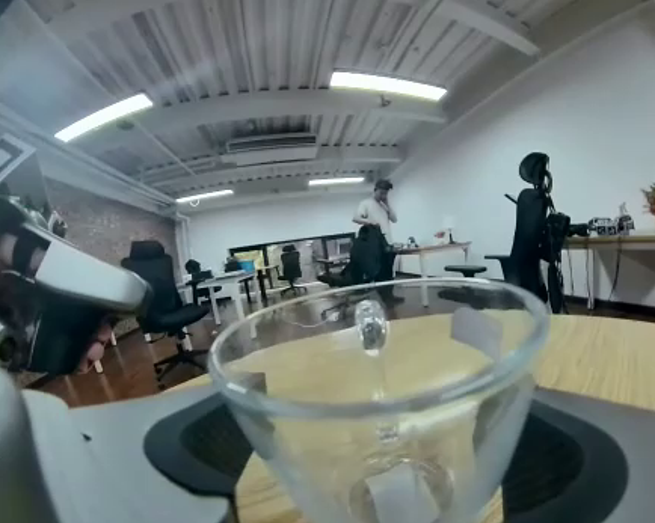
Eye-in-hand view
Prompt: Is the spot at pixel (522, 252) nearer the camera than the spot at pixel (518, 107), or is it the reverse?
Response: the spot at pixel (522, 252)

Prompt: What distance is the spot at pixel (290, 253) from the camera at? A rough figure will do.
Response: 578 centimetres

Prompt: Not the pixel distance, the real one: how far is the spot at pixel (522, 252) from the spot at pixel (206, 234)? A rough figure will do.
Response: 613 centimetres

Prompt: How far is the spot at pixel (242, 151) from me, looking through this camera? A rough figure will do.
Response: 337 centimetres

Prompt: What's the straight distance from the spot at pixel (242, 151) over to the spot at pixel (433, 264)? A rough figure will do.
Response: 395 centimetres

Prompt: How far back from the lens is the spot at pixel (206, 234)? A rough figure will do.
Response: 551 centimetres

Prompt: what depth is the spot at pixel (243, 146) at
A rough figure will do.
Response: 335 centimetres

